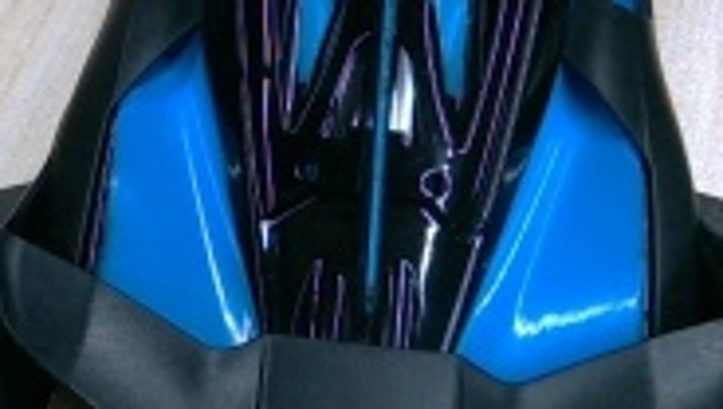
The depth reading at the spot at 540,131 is 81 millimeters.
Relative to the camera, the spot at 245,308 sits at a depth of 73 millimeters.
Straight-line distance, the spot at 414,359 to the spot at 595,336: 16 millimeters.
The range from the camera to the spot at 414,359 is 68 millimeters.
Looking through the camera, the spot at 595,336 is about 74 millimeters away.
